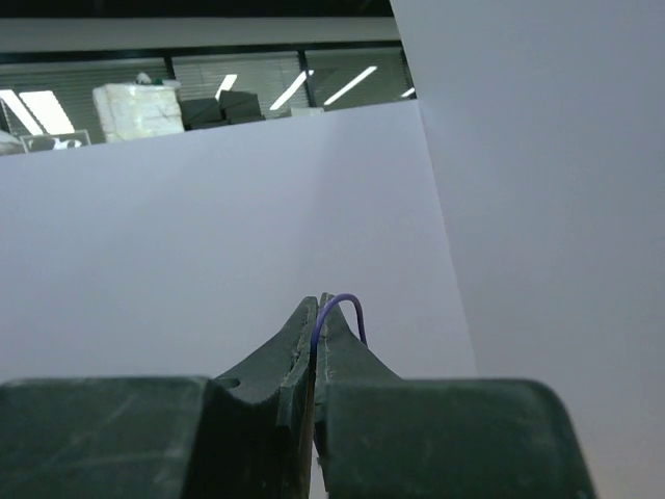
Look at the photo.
Which has more distance from the camera: the spot at pixel (536, 321) or the spot at pixel (208, 431)?
the spot at pixel (536, 321)

If you measured straight from the spot at pixel (536, 321) to the spot at pixel (291, 57) with a ruler, what would you get? Give it in cm.
386.9 centimeters

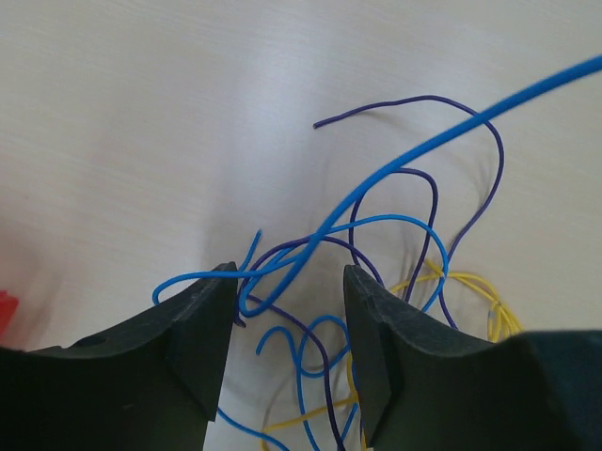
If you measured straight from the spot at pixel (159, 248) to the spot at pixel (329, 256) with a ruler, what would you get? Give it in cm.
7.6 centimeters

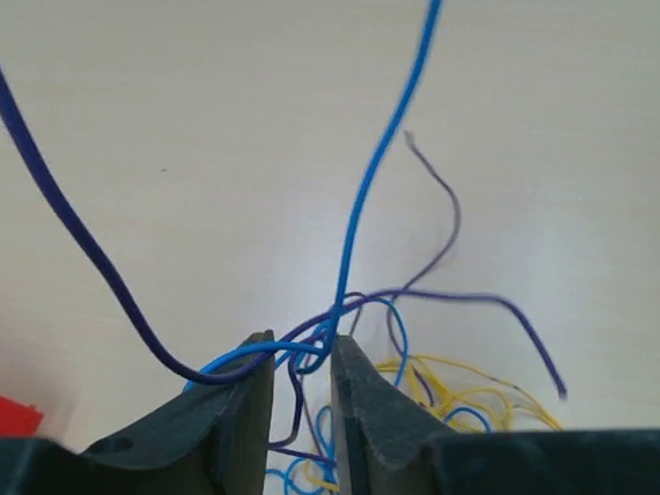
If you measured straight from the spot at pixel (490, 313) to the spot at pixel (242, 494) with a ruler, what would you get? Give it in cm.
21.1 centimeters

